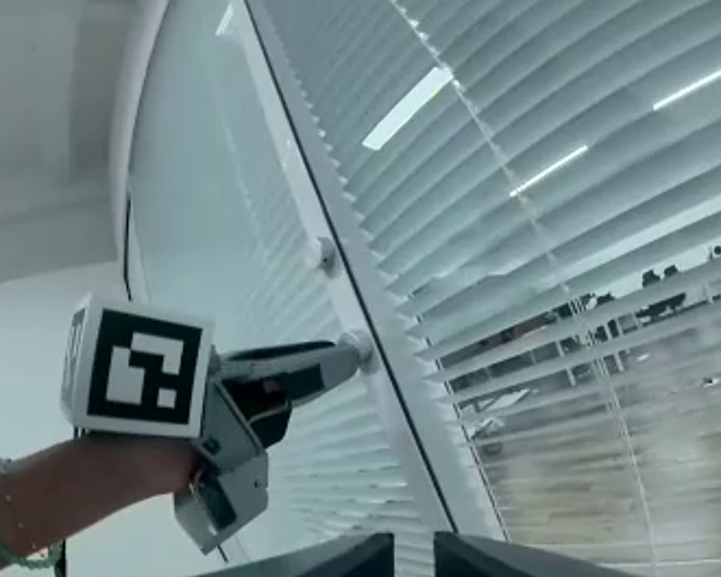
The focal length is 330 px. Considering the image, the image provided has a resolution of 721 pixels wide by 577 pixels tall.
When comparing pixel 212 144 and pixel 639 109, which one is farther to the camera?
pixel 212 144

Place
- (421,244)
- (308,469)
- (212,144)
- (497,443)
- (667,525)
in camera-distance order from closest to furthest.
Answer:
1. (667,525)
2. (497,443)
3. (421,244)
4. (308,469)
5. (212,144)

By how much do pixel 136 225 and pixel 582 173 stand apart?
1.868 meters

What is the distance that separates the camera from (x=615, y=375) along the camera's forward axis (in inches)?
6.23

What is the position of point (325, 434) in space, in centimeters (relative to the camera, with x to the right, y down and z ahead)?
(-5.0, 18.9, 40.4)

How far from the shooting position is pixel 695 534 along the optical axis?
3.97 inches

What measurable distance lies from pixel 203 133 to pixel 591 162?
723mm

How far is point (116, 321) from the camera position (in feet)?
0.510

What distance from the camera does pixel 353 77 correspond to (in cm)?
32.4

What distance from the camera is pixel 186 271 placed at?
844mm

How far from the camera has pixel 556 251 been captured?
19.0 cm

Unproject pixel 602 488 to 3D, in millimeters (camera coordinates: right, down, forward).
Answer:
(161, 126, 155)

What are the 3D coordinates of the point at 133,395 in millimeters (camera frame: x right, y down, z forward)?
(-119, 48, 151)

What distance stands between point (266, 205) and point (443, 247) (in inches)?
11.67

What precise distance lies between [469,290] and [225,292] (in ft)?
1.686

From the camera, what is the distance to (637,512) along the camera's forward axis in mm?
134

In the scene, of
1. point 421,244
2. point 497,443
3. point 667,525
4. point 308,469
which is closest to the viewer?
point 667,525

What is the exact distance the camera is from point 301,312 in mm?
416

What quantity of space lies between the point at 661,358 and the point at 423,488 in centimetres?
23.0

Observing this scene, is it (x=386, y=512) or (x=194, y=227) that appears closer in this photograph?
(x=386, y=512)

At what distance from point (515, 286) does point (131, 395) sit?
0.239 m

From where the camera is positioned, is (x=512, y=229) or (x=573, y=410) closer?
(x=573, y=410)

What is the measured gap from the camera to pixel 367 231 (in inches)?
12.47
